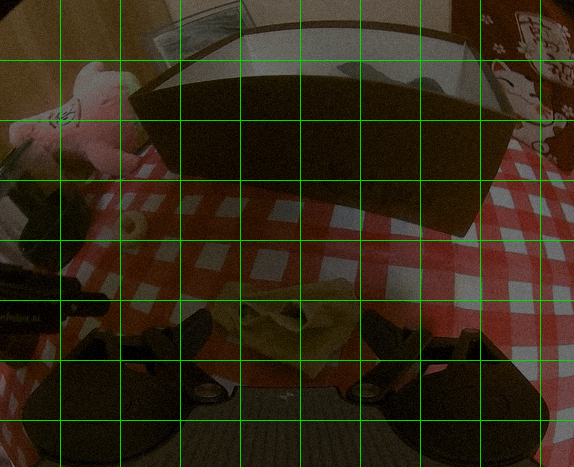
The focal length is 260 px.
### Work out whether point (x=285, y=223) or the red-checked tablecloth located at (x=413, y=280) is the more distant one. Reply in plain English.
Comparing point (x=285, y=223) with the red-checked tablecloth located at (x=413, y=280), the object at greater depth is point (x=285, y=223).

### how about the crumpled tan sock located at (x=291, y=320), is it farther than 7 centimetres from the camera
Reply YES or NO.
YES

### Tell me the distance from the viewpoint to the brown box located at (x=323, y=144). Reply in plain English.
The depth of the brown box located at (x=323, y=144) is 18.0 centimetres.

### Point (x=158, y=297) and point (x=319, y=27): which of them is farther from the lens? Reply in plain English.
Of point (x=158, y=297) and point (x=319, y=27), the one farther from the camera is point (x=319, y=27).

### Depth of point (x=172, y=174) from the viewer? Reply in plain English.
The estimated depth of point (x=172, y=174) from the camera is 30.8 centimetres.

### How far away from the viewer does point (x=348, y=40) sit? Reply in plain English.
Looking through the camera, point (x=348, y=40) is about 28.0 centimetres away.

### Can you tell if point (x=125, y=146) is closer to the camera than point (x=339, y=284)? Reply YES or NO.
NO

